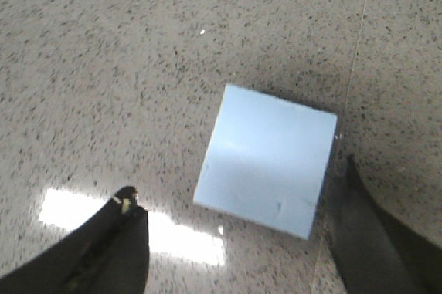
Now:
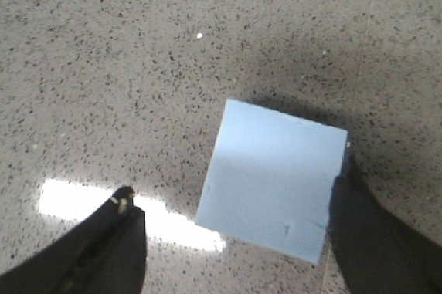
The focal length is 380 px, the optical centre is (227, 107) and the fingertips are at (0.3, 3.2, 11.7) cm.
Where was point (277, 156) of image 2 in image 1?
[272, 138]
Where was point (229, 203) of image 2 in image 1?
[226, 181]
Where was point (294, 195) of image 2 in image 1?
[287, 175]
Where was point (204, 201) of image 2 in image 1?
[203, 178]
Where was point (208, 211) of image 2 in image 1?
[206, 187]
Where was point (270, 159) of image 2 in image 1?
[265, 141]
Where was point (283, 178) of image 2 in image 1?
[276, 159]
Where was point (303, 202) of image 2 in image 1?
[295, 181]
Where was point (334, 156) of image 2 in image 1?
[325, 138]
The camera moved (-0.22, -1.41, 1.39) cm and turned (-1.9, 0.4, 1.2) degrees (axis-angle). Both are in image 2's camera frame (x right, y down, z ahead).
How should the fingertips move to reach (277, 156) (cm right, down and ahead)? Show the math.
In image 1: (272, 138)
Lens distortion: small
Corrected for the turn = (272, 138) rotated by (1.9, -0.4, -1.2) degrees = (270, 124)
Disparity in y = 124 − 156 = -32 px
Pixels from centre = 124 − 107 = 17 px
Depth = (focal length × move down − pixels from centre × move ahead) ÷ disparity = (380 × (-1.41) − 17 × 1.39) ÷ (-32) = (-535.8 − 23.63) ÷ (-32) = -559.43 ÷ (-32) = 17.5 cm
Right of the camera = (x − centre x) × depth ÷ focal length = (277 − 227) × 17.5 ÷ 380 = 2.3 cm
Down from the camera = (y − centre y) × depth ÷ focal length = (156 − 107) × 17.5 ÷ 380 = 2.3 cm
From the fingertips = (right, down, depth) − fingertips = (2.3, 2.3, 17.5) − (0.3, 3.2, 11.7) = (2.0, -0.9, 5.8) cm
Between the fingers? no
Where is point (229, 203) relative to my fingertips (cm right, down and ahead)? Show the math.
In image 1: (226, 181)
Lens distortion: small
Corrected for the turn = (226, 181) rotated by (1.9, -0.4, -1.2) degrees = (225, 168)
Disparity in y = 168 − 203 = -35 px
Pixels from centre = 168 − 107 = 61 px
Depth = (focal length × move down − pixels from centre × move ahead) ÷ disparity = (380 × (-1.41) − 61 × 1.39) ÷ (-35) = (-535.8 − 84.79) ÷ (-35) = -620.59 ÷ (-35) = 17.7 cm
Right of the camera = (x − centre x) × depth ÷ focal length = (229 − 227) × 17.7 ÷ 380 = 0.1 cm
Down from the camera = (y − centre y) × depth ÷ focal length = (203 − 107) × 17.7 ÷ 380 = 4.5 cm
From the fingertips = (right, down, depth) − fingertips = (0.1, 4.5, 17.7) − (0.3, 3.2, 11.7) = (-0.2, 1.3, 6.0) cm
Between the fingers? no
